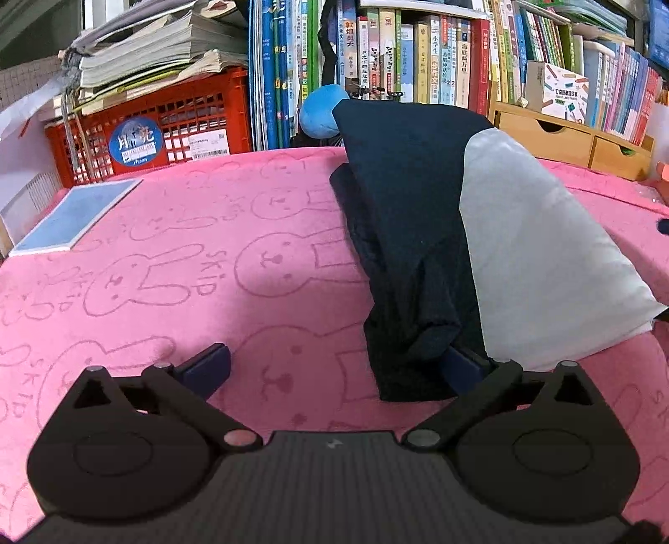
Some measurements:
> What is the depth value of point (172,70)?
About 26.3 cm
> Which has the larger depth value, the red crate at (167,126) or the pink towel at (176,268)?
The red crate
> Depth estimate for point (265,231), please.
About 25.7 cm
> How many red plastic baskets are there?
There is one red plastic basket.
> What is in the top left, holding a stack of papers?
A red plastic basket
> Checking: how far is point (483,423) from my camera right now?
About 6.1 cm
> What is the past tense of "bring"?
The past tense of "bring" is "brought".
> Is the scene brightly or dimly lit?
The scene is brightly and fairly evenly lit.
